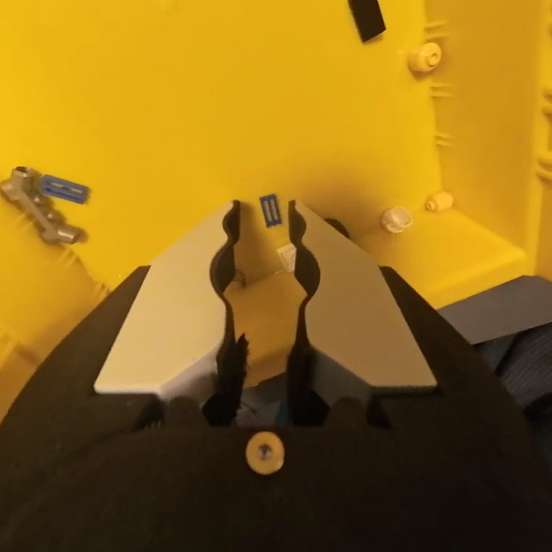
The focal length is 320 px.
* **closer one (pixel (472, 378), pixel (434, 134)):** Pixel (472, 378).
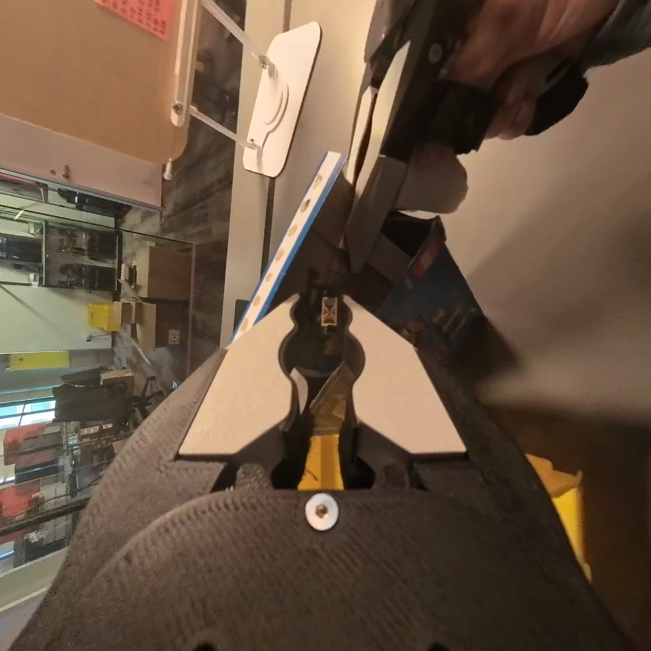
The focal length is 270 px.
* **closer one (pixel (191, 313), pixel (593, 278)):** Pixel (593, 278).
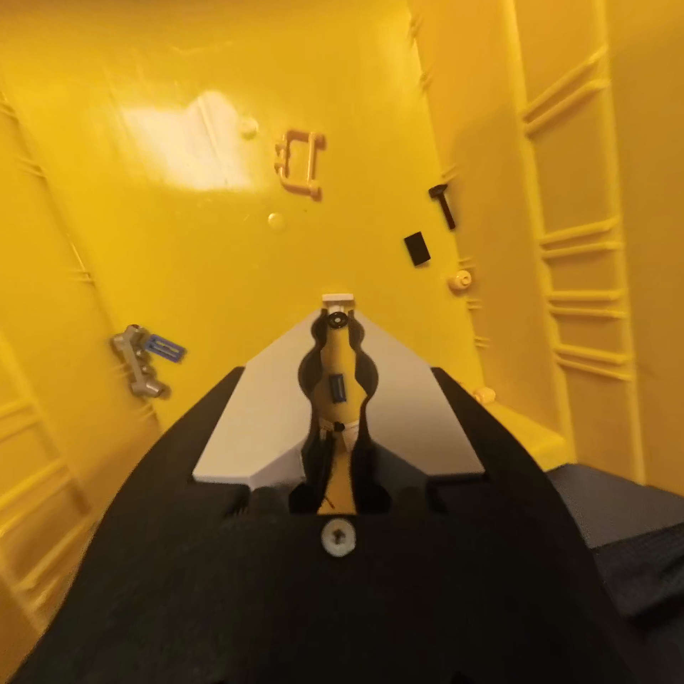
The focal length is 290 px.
* **closer one (pixel (137, 478), pixel (305, 220)):** Pixel (137, 478).
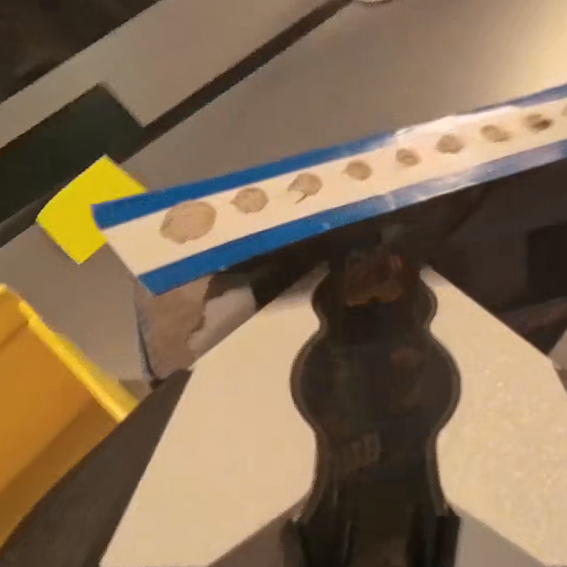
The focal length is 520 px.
* **closer one (pixel (87, 334), pixel (92, 562)):** Pixel (92, 562).
